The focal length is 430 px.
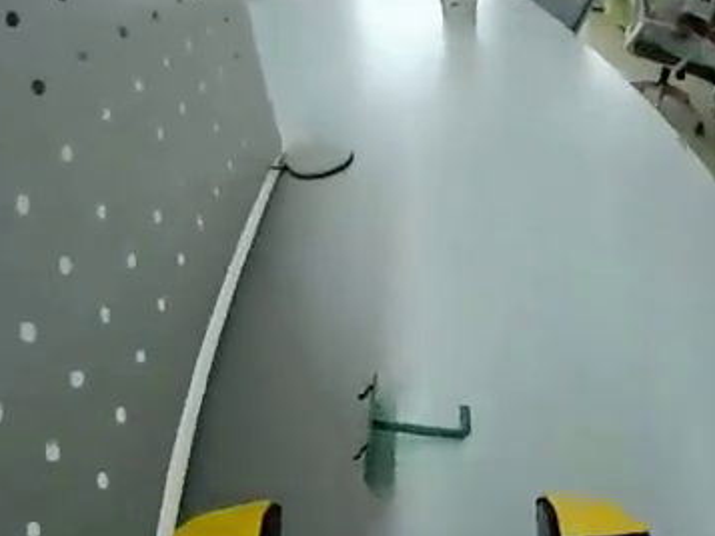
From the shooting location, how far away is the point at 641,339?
0.560ft

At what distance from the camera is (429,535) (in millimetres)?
132

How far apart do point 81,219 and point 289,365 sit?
115 mm

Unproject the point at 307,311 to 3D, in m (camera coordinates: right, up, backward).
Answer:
(-0.026, -0.022, -0.217)

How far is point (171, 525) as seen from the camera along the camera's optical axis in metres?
0.143

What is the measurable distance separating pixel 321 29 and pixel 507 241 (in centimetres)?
60.2

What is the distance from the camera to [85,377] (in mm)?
117

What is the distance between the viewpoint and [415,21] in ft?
2.037

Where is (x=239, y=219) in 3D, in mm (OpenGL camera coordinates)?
(-72, 30, -251)

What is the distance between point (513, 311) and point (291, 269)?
12.4 cm

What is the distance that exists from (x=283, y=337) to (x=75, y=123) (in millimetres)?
139

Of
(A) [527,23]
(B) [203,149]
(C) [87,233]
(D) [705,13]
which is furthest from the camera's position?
(D) [705,13]

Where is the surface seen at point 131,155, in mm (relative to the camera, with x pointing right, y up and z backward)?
(-90, 46, -147)

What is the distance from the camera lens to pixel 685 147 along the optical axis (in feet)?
0.939

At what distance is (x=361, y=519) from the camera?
0.460 feet

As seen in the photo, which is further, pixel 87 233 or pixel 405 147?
pixel 405 147

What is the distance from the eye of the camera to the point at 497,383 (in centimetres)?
17.1

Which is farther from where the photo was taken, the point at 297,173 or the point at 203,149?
the point at 297,173

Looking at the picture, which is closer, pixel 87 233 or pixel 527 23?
pixel 87 233

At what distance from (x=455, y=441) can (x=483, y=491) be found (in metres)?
0.024

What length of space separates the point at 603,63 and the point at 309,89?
14.71 inches

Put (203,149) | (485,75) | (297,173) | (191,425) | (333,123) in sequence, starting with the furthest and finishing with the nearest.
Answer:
1. (485,75)
2. (333,123)
3. (297,173)
4. (203,149)
5. (191,425)

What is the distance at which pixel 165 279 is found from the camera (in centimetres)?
17.3
